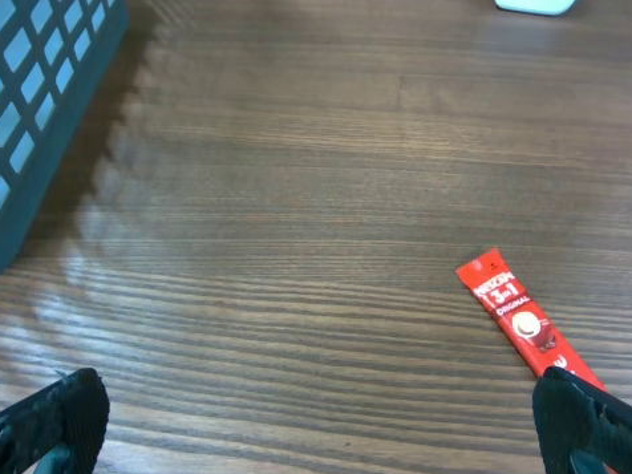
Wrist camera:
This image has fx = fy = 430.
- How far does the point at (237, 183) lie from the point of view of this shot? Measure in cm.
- It's 32.3 centimetres away.
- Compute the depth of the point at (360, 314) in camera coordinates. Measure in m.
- Close to 0.274 metres.
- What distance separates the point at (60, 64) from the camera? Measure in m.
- It's 0.290 metres away.
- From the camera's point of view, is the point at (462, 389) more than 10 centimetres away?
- Yes
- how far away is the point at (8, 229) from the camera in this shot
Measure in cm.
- 26.4 centimetres.
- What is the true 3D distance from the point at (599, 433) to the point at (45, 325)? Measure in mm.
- Close to 282 millimetres.
